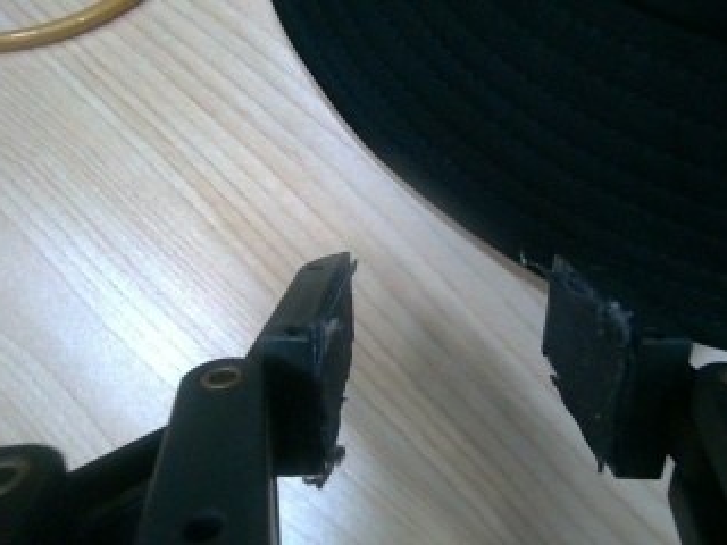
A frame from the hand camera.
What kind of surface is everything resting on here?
It is a pale surface with a wood-grain pattern.
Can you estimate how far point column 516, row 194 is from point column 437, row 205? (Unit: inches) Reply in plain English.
The segment joining point column 437, row 205 and point column 516, row 194 has a length of 0.9 in.
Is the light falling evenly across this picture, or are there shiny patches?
It is uneven, with a bright, glossy reflection on the left side.
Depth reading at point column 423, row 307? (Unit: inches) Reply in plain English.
The camera is separated from point column 423, row 307 by 5.6 in.
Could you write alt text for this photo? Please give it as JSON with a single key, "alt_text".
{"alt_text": "Two worn black gripper fingers over a light wood-grain surface, with a dark, ribbed, curved-edged object at the upper right and part of a tan ring at the upper left."}
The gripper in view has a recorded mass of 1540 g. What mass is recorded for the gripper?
1540 g
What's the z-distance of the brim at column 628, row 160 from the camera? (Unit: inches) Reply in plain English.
The brim at column 628, row 160 is at a depth of 4.8 in.
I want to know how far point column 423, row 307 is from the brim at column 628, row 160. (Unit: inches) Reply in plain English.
The vector from point column 423, row 307 to the brim at column 628, row 160 has a length of 2.7 in.
